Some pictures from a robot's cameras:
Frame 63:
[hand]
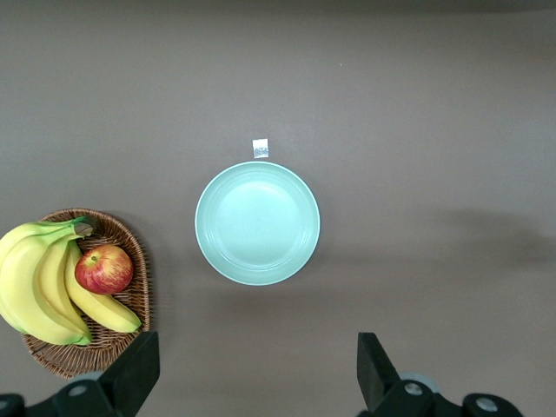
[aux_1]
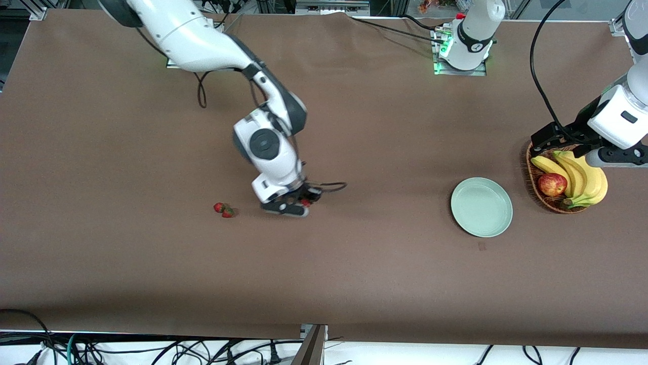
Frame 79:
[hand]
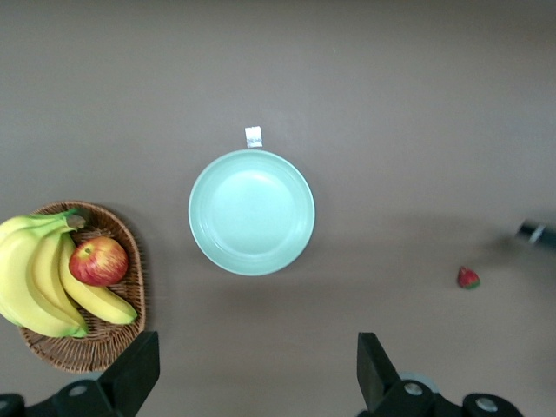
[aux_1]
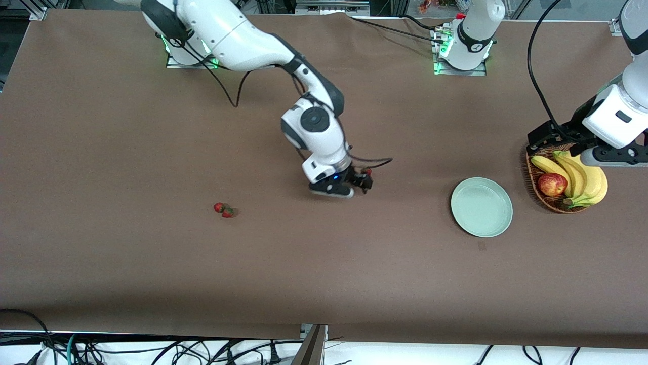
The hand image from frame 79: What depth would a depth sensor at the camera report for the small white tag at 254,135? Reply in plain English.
20.9 inches from the camera.
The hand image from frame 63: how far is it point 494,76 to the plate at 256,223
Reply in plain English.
Best guess: 17.7 inches.
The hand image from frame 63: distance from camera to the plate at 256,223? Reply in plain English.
Somewhere near 21.6 inches.
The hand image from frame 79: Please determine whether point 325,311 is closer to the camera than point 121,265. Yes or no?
No.
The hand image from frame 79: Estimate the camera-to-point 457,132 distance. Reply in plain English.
Approximately 21.2 inches.
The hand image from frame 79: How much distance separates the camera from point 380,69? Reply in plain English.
Depth: 20.6 inches.
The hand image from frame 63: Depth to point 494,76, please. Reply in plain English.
About 21.1 inches from the camera.
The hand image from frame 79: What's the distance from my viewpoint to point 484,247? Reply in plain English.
Somewhere near 22.2 inches.
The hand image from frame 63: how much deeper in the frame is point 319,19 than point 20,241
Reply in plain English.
About 3.4 inches.
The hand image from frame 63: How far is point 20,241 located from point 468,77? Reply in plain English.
Best guess: 27.5 inches.
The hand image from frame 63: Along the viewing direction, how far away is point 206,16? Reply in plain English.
Looks like 20.3 inches.
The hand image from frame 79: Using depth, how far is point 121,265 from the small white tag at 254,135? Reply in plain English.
Just about 11.0 inches.
